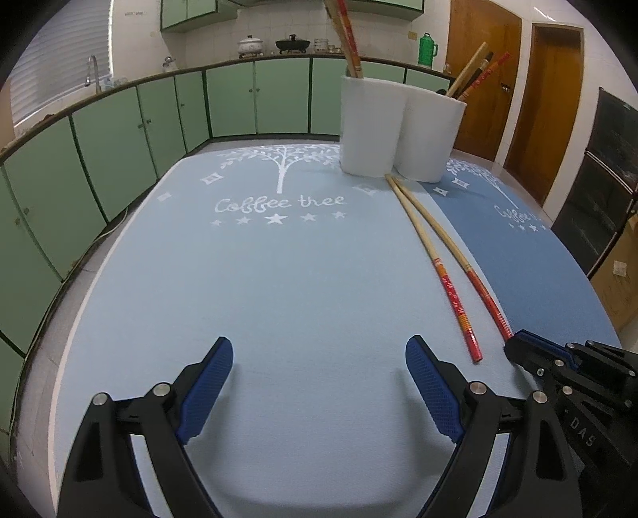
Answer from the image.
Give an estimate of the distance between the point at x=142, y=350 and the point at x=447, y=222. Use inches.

approx. 11.3 inches

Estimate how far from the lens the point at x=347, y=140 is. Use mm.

approx. 256 millimeters

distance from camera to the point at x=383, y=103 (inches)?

approx. 8.2 inches

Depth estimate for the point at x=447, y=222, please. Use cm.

approx. 22.5 centimeters

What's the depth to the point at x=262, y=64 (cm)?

approx. 138.8 centimeters

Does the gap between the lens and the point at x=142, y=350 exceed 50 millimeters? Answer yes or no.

yes

